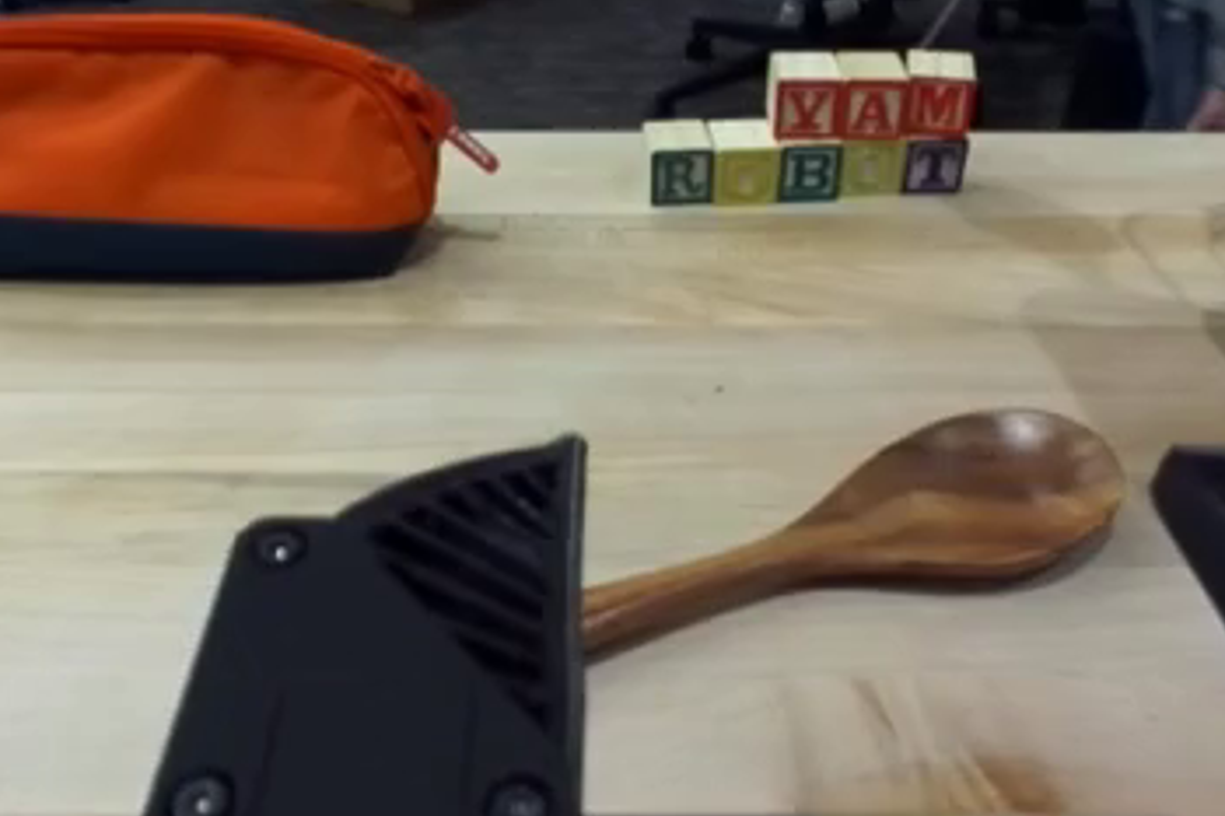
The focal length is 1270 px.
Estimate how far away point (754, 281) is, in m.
0.545
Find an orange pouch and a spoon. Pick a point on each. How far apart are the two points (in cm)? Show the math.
Orange pouch: at (113, 145), depth ≈ 52.3 cm
Spoon: at (992, 492), depth ≈ 42.8 cm
Offset in the image plane ≈ 35.6 cm
Depth offset = 52.3 − 42.8 = 9.5 cm
Total distance = √(offset in the image plane² + depth offset²) = √(35.6² + 9.5²) = 36.8 cm
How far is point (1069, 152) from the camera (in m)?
0.643
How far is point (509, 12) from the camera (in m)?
3.138
